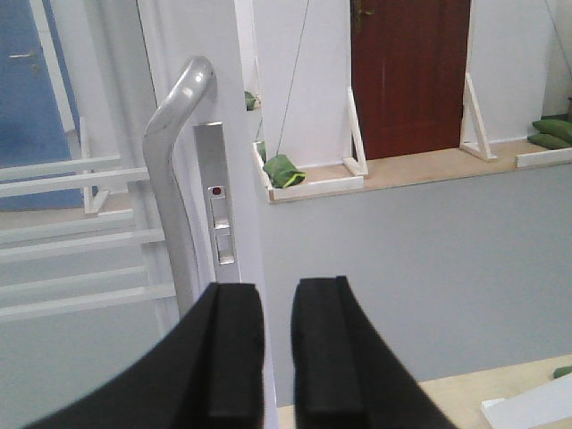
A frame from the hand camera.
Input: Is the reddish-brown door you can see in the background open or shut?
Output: It looks shut.
Input: Tell me how far into the scene pixel x=498, y=335 sits, measured from the camera.
Output: ~1512 mm
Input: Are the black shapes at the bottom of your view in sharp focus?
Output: No, they are blurry.
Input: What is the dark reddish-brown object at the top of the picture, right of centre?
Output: It is a door.
